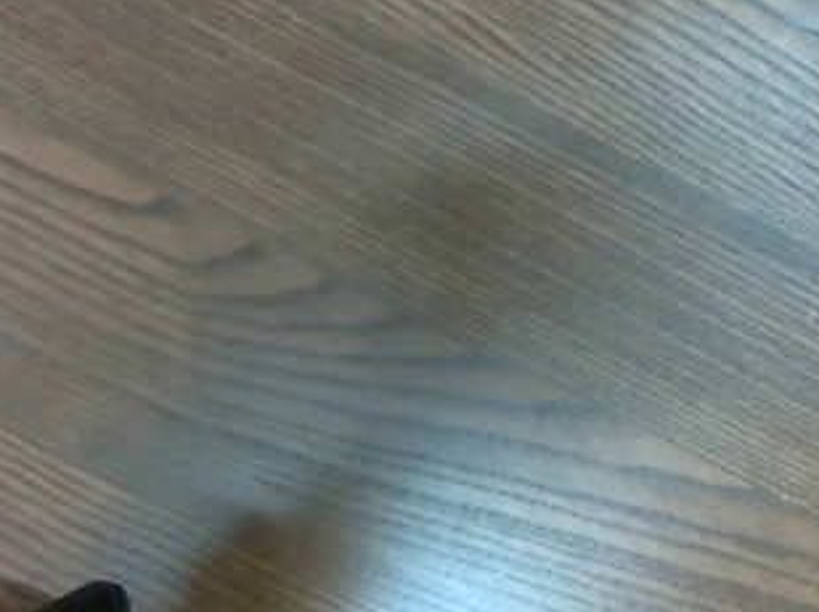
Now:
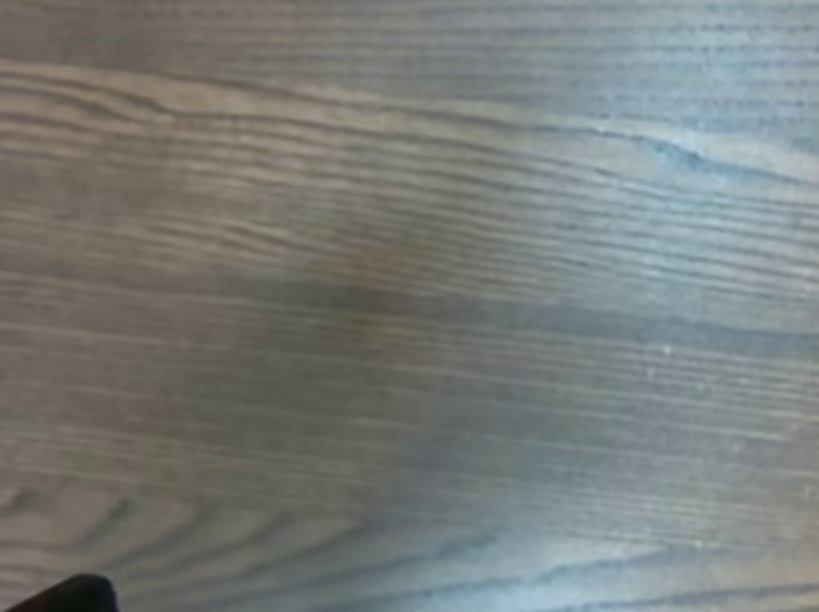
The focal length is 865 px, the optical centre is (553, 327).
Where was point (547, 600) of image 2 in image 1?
[619, 492]
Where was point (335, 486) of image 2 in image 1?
[463, 306]
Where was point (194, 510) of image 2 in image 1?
[320, 278]
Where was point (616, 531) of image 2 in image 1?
[712, 453]
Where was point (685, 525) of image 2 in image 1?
[779, 473]
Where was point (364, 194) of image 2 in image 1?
[606, 30]
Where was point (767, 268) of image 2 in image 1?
out of view
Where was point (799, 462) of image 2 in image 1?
out of view
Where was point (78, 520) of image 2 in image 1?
[206, 245]
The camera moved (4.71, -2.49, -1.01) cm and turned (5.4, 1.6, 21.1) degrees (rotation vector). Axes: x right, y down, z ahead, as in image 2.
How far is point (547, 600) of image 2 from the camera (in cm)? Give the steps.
Match in image 1: (619, 492)
Lens distortion: small
With the camera's turn undone = (619, 492) rotated by (-5.4, -1.6, -21.1) degrees = (667, 544)
Parallax in x = 667 - 547 = 120 px
Pixels from centre = 667 - 553 = 114 px
Depth = (focal length · move right - pixels from centre · move ahead) / parallax = (865 · 4.71 - 114 · (-1.01)) / 120 = (4074.15 - (-115.14)) / 120 = 4189.29 / 120 = 34.9 cm
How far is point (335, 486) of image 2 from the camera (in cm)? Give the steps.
Match in image 1: (463, 306)
Lens distortion: small
With the camera's turn undone = (463, 306) rotated by (-5.4, -1.6, -21.1) degrees = (452, 424)
Parallax in x = 452 - 335 = 117 px
Pixels from centre = 452 - 553 = -101 px
Depth = (focal length · move right - pixels from centre · move ahead) / parallax = (865 · 4.71 - (-101) · (-1.01)) / 117 = (4074.15 - 102.01) / 117 = 3972.14 / 117 = 33.9 cm
